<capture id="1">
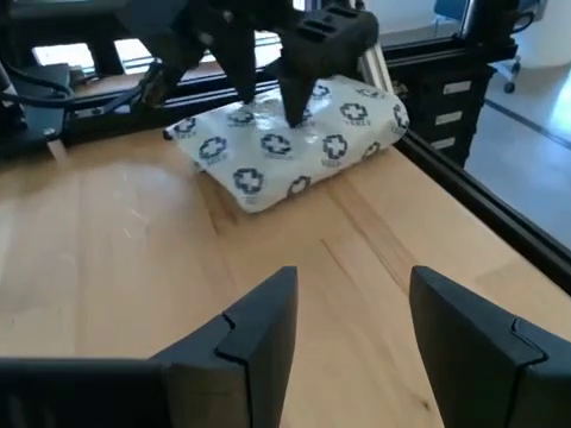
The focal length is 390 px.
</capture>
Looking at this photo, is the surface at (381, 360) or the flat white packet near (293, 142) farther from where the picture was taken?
the flat white packet near (293, 142)
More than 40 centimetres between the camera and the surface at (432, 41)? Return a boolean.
true
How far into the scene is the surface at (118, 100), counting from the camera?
~40.9 centimetres
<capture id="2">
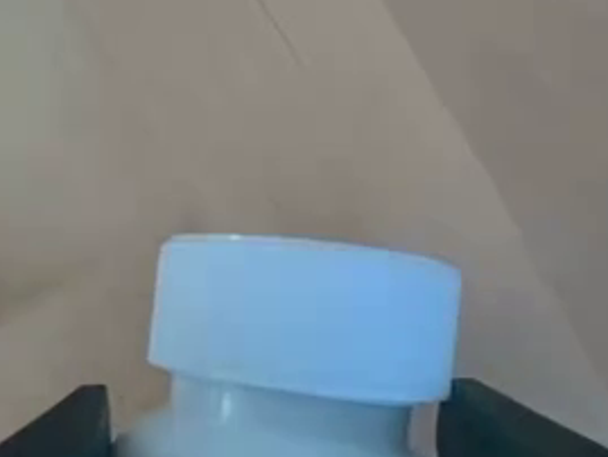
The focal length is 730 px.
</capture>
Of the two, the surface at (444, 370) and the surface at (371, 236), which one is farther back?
the surface at (371, 236)
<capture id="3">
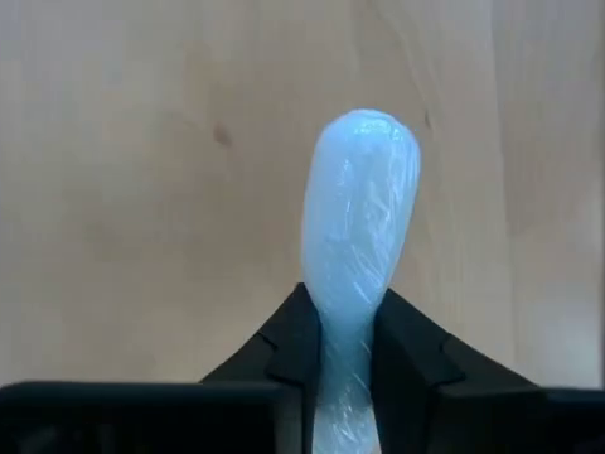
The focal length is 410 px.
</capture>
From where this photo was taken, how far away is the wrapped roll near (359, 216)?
~9.0 centimetres
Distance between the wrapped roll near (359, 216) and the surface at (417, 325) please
~2.6 centimetres
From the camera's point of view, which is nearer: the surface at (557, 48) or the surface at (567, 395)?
the surface at (567, 395)
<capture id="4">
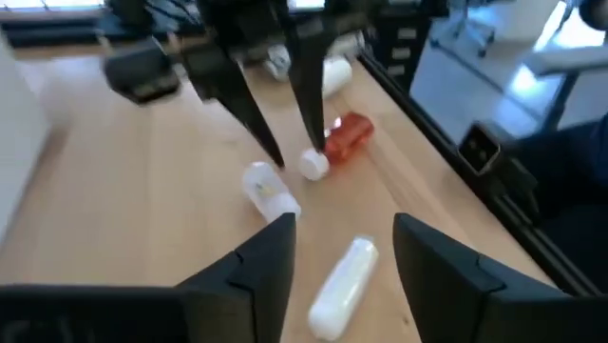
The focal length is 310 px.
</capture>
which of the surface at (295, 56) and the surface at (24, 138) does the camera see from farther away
the surface at (24, 138)
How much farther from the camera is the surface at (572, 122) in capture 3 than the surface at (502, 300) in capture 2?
4.2 centimetres
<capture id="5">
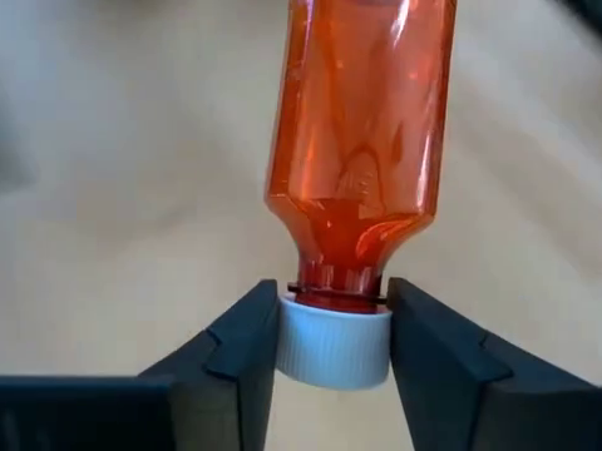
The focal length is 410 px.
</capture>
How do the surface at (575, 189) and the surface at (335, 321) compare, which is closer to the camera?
the surface at (335, 321)
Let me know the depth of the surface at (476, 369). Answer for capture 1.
~6.6 centimetres
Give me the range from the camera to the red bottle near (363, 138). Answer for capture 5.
~8.9 centimetres
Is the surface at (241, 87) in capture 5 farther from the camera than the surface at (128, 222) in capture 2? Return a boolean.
true
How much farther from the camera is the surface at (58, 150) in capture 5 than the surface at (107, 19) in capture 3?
10.6 centimetres
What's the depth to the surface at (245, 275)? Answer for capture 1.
~25.6 centimetres
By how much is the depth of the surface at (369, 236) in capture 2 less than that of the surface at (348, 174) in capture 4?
23.1 centimetres
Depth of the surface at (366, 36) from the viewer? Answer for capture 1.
~23.7 centimetres
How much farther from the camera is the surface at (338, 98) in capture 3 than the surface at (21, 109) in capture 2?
2.1 centimetres
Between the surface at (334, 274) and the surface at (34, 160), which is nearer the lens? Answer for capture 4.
the surface at (334, 274)
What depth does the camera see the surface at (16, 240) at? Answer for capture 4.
~26.4 centimetres
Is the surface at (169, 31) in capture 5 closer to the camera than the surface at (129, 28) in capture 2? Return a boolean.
false
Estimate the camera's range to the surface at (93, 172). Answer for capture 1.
~35.6 centimetres
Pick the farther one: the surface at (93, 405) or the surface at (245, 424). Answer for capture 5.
the surface at (245, 424)
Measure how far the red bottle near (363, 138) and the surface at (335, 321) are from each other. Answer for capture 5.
~4.0 centimetres
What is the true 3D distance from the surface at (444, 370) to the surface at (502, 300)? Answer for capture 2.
~2.6 centimetres
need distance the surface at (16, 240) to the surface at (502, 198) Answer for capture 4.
~46.6 centimetres
